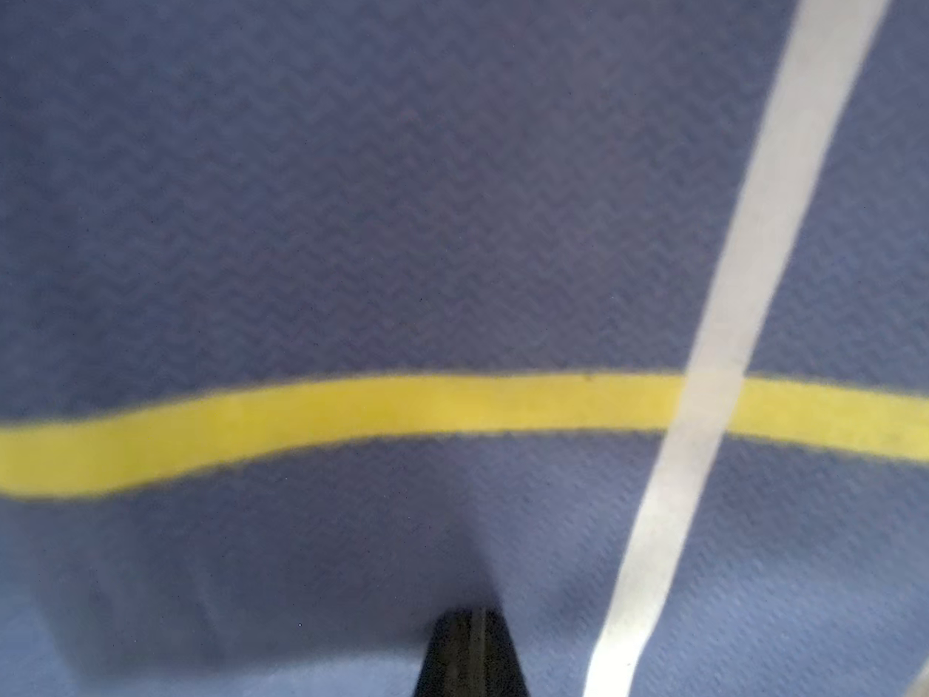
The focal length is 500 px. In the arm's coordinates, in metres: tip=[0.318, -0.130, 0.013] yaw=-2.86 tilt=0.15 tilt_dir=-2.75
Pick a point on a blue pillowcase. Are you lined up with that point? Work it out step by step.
Blue pillowcase: at (384, 205)
Going straight down, the gripper lands at: (473, 630)
Gap right in the image ≈ -0.011 m
Gap up in the image ≈ 0.076 m
Image right, in the arm's axes = (cos(yaw), sin(yaw)) = (cos(-2.86), sin(-2.86)) = (-0.961, -0.278)
Image up, in the arm's axes = (-sin(yaw), cos(yaw)) = (0.278, -0.961)
Move = gap right × image right + gap up × image up = -0.011 × (-0.961, -0.278) + 0.076 × (0.278, -0.961) = (0.032, -0.070) m
Goal = tip + move = (0.318, -0.130) + (0.032, -0.070) = (0.350, -0.200) m
Distance to move = √(0.032² + (-0.070)²) = 0.077 m
Lined up (within 0.02 m)? 0.077 ≥ 0.02, so no
